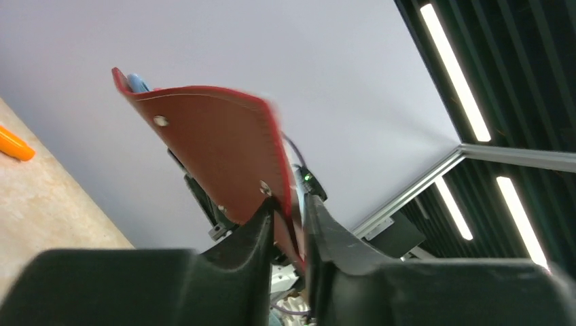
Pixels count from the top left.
- is the spot at pixel [437, 109] nearer to camera compared to the spot at pixel [212, 24]
True or false?
= false
- Please tell me whether the spot at pixel [498, 202] or the spot at pixel [477, 60] is farther from the camera.
= spot at pixel [498, 202]
- Is the spot at pixel [424, 48] less than 1 m away from where the picture was taken? True or false?
= false
- From where this photo was taken, how far away is the spot at pixel [366, 115], in metres? Just the number.
= 0.850
